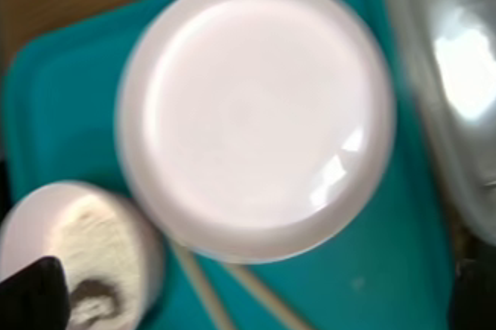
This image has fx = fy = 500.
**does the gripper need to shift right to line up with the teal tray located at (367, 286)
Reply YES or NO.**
YES.

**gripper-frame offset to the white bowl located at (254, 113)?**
Left 2 mm; down 74 mm; forward 231 mm.

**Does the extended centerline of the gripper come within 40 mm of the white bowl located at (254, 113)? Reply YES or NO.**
NO.

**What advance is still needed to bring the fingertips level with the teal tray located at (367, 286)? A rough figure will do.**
161 mm.

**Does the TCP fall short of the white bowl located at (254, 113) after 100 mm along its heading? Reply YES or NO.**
YES.

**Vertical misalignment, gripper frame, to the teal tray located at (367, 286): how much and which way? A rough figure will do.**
Down 160 mm.

